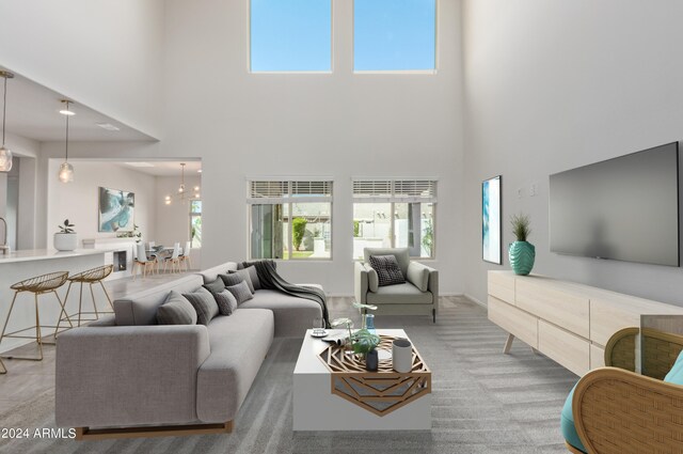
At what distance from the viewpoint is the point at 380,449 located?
84.0 inches

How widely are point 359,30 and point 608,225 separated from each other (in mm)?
5803

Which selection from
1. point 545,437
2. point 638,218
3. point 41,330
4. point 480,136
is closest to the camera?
point 545,437

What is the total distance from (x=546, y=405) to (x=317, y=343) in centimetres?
178

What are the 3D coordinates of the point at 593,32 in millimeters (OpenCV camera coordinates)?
(2343, -1803, 3322)

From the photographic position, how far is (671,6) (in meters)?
2.53

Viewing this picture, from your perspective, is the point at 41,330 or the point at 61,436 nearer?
the point at 61,436

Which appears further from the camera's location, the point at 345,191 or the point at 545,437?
the point at 345,191

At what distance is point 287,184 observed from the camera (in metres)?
6.88

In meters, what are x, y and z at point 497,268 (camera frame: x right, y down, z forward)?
(2.36, 0.63, 5.40)

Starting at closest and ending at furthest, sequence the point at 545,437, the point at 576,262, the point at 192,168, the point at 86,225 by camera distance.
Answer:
the point at 545,437 < the point at 576,262 < the point at 86,225 < the point at 192,168

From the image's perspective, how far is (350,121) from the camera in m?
6.77

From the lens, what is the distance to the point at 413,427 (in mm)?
2291

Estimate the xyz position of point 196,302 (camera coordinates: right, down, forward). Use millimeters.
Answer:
(-1228, 643, 3039)

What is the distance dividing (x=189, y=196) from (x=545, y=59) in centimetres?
1043

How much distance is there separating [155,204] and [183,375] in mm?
10844

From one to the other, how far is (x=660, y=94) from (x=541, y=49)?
1911 millimetres

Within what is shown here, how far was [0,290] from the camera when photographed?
375 cm

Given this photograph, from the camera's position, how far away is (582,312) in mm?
2613

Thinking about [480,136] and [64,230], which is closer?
[64,230]

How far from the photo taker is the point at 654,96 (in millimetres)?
2680

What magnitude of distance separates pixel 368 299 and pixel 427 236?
257 cm

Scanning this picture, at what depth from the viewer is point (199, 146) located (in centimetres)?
675
